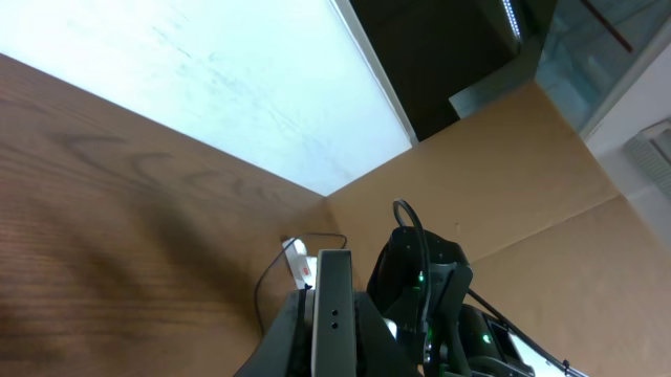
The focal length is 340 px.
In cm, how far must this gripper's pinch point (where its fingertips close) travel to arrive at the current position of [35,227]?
38.8

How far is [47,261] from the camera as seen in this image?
33.3 centimetres

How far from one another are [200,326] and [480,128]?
0.97 meters

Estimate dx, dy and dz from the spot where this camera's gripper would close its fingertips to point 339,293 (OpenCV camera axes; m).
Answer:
(0.001, -0.008, -0.010)

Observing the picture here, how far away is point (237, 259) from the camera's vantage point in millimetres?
611

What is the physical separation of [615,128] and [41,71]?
2902 millimetres

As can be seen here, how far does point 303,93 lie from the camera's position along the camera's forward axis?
693mm

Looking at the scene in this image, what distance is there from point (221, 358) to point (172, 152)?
34.9 centimetres

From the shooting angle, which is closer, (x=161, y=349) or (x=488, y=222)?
(x=161, y=349)

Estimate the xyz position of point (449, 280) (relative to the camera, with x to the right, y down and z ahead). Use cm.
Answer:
(8.2, 6.7, 25.1)

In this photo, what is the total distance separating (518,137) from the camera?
102.6 cm

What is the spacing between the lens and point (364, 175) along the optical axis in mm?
1216

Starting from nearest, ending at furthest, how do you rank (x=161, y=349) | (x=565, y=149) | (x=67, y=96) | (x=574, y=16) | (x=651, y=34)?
(x=161, y=349) < (x=67, y=96) < (x=565, y=149) < (x=651, y=34) < (x=574, y=16)

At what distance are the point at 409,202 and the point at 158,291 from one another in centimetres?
84.2

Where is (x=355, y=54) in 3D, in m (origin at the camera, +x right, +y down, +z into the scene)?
(0.035, -0.260, 0.657)

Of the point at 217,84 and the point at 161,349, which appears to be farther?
the point at 217,84

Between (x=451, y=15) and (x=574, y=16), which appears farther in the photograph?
(x=574, y=16)

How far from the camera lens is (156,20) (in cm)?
44.1

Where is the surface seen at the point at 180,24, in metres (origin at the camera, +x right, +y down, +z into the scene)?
(-0.214, -0.225, 0.460)

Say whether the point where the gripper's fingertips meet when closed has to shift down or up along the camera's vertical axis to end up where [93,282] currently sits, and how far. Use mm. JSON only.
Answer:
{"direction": "down", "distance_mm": 66}

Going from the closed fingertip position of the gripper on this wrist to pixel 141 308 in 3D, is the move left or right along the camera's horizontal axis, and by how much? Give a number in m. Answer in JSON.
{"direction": "left", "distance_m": 0.231}

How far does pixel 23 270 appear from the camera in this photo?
1.023 ft

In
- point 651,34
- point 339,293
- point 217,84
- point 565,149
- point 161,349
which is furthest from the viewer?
point 651,34

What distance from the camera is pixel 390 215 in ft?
3.75

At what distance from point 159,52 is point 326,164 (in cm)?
60.0

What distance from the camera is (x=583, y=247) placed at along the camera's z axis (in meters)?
0.90

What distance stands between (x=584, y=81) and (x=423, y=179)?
9.513 ft
